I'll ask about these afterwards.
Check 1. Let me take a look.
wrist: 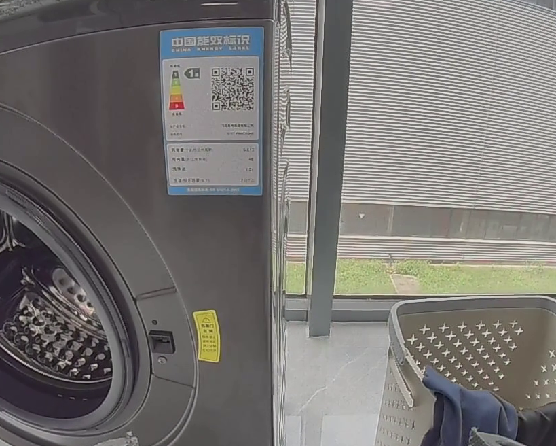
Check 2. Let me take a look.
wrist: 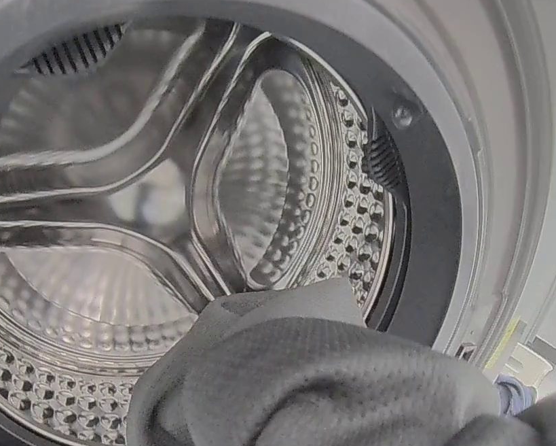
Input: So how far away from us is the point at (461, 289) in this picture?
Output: 8.0in.
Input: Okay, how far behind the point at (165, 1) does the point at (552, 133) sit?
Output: 4.0in.
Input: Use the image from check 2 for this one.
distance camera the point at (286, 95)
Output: 17.3in.
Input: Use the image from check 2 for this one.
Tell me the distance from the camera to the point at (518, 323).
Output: 10.4in.
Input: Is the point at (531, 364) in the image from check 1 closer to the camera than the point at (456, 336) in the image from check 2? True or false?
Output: False.
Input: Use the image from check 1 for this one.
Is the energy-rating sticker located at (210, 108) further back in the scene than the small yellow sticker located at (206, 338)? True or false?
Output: False.
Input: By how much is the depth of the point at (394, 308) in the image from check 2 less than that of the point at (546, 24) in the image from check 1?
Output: 23.1in.
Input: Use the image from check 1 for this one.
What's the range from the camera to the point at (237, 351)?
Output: 11.3in.
